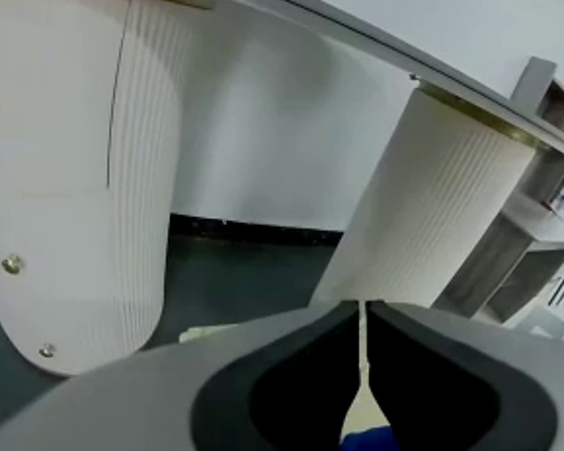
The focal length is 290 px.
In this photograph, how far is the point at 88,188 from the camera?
0.348 m

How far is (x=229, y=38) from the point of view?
2.115 ft

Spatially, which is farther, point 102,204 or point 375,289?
point 375,289

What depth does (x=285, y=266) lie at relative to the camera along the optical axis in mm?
983

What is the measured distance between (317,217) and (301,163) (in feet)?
0.852

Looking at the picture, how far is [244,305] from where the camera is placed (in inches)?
33.08

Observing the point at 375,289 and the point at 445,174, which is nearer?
the point at 445,174

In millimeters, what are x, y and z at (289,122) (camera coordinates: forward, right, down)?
(829, 15, -299)

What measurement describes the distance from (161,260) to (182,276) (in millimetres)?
244

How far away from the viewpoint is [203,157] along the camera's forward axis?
84.9 centimetres

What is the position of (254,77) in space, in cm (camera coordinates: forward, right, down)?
(72.2, -8.6, -38.3)

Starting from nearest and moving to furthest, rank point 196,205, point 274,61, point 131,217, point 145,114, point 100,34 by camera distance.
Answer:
1. point 100,34
2. point 145,114
3. point 131,217
4. point 274,61
5. point 196,205

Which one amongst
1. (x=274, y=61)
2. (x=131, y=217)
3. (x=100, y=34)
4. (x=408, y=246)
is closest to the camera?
(x=100, y=34)

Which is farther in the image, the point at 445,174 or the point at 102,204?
the point at 445,174

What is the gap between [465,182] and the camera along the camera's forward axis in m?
0.474

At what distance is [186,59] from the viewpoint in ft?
1.218

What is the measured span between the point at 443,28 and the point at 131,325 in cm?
112.8

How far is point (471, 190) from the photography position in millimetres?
480

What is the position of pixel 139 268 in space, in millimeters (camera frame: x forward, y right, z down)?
(522, -247, 79)

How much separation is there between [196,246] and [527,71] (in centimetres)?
135.9

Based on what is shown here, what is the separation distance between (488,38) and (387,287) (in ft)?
3.003

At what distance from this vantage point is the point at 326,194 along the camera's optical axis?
1.049 metres

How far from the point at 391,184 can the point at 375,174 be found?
6.2cm
